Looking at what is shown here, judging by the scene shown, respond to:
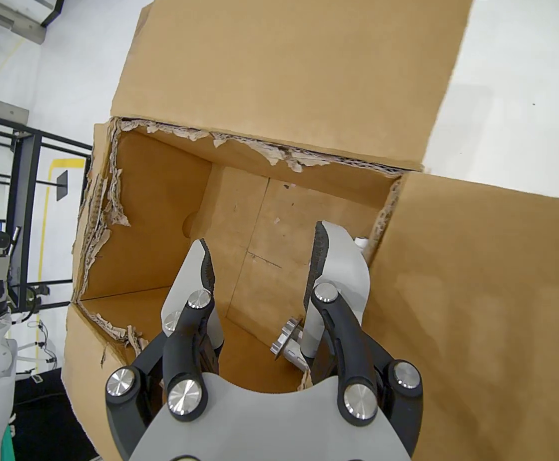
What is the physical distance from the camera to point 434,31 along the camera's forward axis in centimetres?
10.7

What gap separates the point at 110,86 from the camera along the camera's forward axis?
196.5 cm

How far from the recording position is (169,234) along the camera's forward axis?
37.4 centimetres

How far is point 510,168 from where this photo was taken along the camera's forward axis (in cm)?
21.2

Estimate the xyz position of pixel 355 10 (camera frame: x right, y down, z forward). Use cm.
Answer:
(4.1, -11.9, 12.5)

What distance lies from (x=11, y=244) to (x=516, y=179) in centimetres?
155.7

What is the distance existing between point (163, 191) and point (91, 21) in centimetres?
329.9

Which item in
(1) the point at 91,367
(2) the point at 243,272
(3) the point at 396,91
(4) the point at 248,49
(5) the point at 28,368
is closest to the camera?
(3) the point at 396,91

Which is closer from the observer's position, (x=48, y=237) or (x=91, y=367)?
(x=91, y=367)

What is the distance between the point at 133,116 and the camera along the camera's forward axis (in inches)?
9.21

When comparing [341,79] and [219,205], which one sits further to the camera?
[219,205]

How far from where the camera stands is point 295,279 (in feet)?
1.040

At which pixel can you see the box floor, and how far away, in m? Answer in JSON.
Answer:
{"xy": [256, 278], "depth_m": 0.348}

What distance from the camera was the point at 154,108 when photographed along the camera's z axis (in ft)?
0.707

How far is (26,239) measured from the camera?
94.7 cm

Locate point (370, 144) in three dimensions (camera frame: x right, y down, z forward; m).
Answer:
(0.046, -0.044, 0.122)

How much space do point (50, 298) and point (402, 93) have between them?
313.6 cm

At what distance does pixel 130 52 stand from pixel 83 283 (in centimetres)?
26.9
